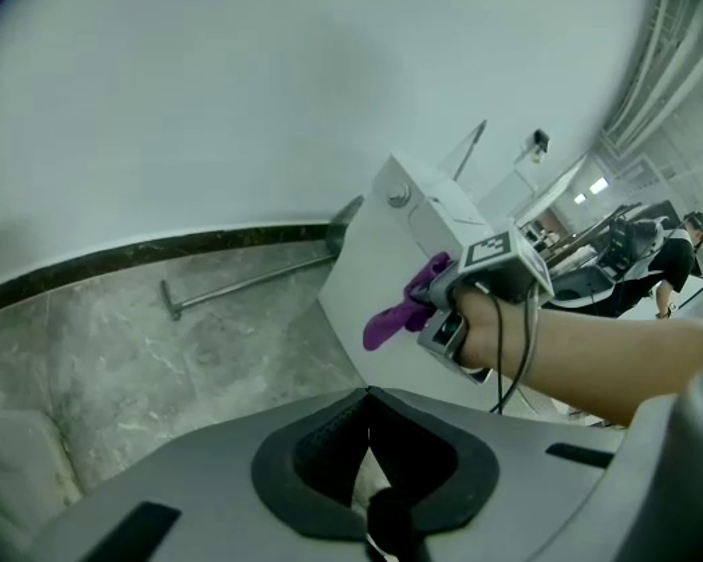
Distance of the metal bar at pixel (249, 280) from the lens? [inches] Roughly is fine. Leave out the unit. 25
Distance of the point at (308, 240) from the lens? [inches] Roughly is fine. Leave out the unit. 35
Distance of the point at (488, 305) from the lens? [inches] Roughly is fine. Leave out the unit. 7
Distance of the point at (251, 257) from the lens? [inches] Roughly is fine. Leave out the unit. 28
